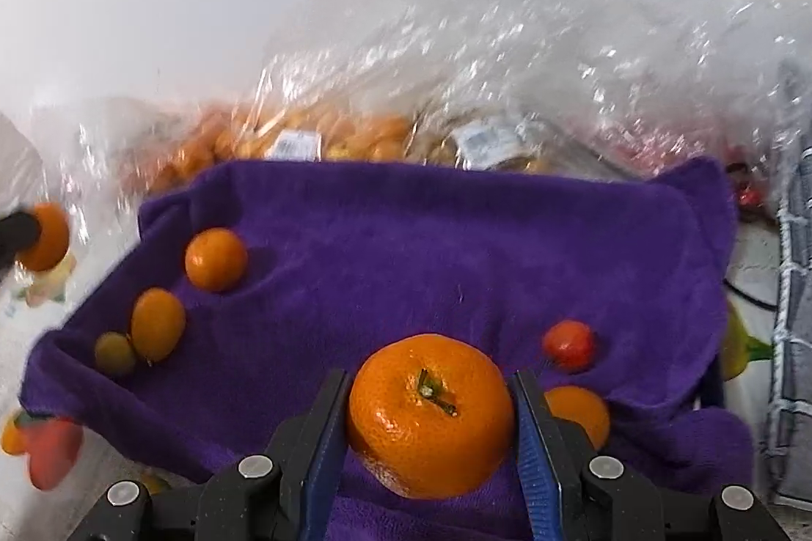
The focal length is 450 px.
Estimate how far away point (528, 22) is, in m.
0.300
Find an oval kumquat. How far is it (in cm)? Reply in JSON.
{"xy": [157, 322], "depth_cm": 21.1}
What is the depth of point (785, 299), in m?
0.177
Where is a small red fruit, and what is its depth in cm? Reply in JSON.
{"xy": [568, 344], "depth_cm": 18.3}
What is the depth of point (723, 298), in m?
0.173
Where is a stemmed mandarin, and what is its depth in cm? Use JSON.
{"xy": [431, 416], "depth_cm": 9.5}
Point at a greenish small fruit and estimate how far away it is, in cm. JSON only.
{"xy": [116, 352], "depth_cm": 19.7}
